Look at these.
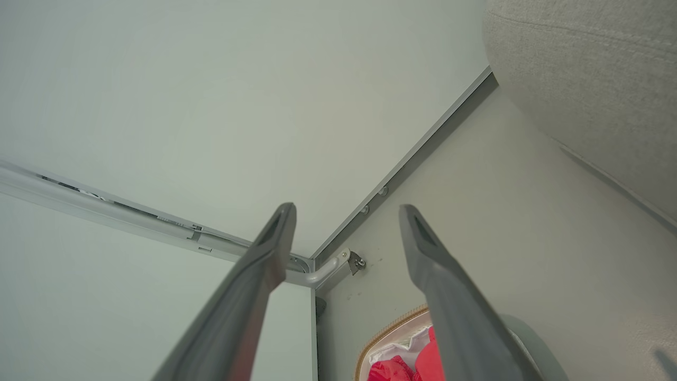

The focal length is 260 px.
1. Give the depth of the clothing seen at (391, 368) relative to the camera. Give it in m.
0.424 metres.
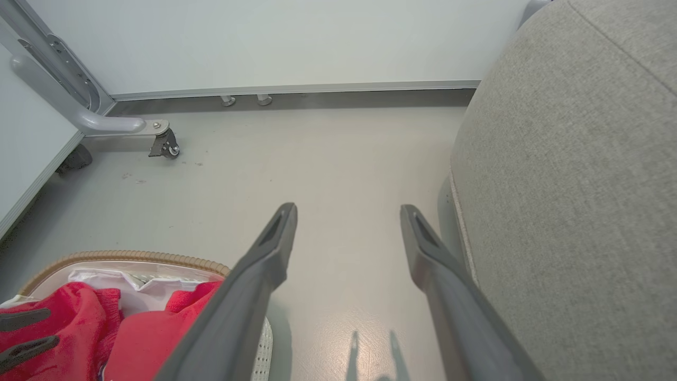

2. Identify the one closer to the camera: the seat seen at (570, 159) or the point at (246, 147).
The seat seen at (570, 159).
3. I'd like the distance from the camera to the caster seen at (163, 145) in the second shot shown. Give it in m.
0.554 metres.
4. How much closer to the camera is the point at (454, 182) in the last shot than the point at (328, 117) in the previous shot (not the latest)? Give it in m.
0.310 metres.
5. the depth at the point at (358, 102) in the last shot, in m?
0.653 metres.
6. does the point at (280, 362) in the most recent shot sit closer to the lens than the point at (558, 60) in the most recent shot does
No.
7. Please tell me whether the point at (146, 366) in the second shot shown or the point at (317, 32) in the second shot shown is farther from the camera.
The point at (317, 32) in the second shot shown.
